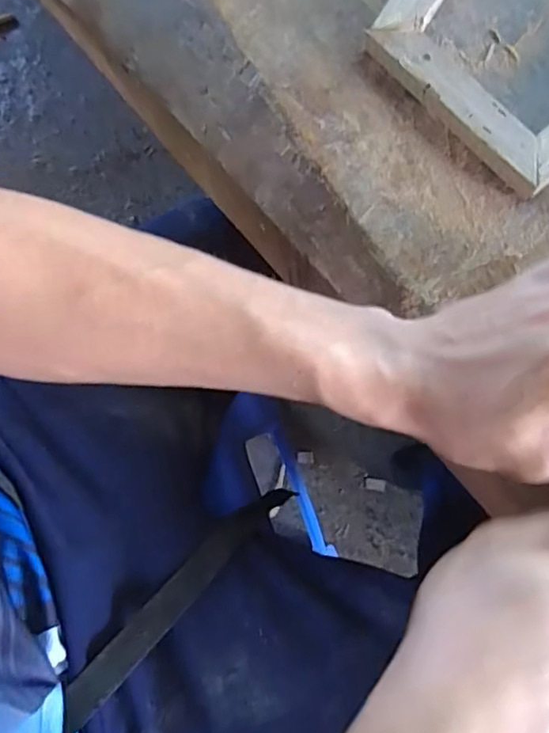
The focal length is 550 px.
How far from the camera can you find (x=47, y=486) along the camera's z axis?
1.429 feet

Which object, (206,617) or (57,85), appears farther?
(57,85)

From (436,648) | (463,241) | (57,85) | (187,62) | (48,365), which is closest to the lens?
(436,648)

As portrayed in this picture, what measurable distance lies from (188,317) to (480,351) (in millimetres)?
135

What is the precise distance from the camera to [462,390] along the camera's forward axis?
0.246 metres

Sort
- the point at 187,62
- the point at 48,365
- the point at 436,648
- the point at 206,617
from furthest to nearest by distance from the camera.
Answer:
the point at 206,617, the point at 187,62, the point at 48,365, the point at 436,648

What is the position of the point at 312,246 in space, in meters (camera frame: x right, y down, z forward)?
(0.024, -0.078, 0.345)

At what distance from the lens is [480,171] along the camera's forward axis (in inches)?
12.22

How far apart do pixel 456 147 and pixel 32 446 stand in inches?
14.48

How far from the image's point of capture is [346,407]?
10.33 inches

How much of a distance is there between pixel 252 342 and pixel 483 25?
0.858 feet

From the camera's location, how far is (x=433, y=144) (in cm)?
31.4

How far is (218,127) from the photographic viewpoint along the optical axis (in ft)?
1.214

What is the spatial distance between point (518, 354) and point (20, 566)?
345 millimetres

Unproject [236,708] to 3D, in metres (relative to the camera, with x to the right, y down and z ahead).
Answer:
(-0.023, 0.229, 0.409)

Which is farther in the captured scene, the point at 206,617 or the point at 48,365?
the point at 206,617

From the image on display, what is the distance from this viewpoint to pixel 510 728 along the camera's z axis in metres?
0.219

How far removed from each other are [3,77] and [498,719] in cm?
138.1

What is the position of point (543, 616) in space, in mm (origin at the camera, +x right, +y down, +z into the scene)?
(109, 99, 224)

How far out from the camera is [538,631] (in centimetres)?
22.2

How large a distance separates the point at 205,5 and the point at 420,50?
0.485 feet

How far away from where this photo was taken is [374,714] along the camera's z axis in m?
0.227

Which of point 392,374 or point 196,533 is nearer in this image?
point 392,374
